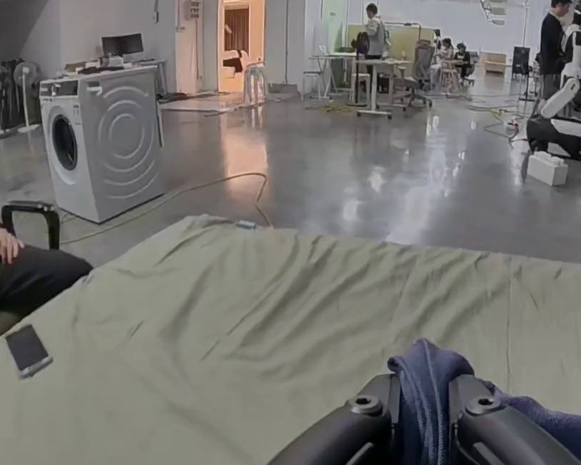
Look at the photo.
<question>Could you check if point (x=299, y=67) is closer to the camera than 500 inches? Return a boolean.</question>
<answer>true</answer>
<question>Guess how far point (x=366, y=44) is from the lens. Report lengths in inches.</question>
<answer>About 213.5 inches.</answer>
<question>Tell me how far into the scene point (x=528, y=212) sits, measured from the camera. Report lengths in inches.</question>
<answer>85.9 inches, roughly.</answer>
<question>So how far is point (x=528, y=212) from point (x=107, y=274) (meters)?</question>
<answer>The distance is about 2.267 meters.</answer>
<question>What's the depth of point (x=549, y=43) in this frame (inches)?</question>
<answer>The camera is 128.2 inches from point (x=549, y=43).</answer>
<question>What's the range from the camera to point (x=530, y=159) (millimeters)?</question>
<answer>Close to 2738 millimeters.</answer>
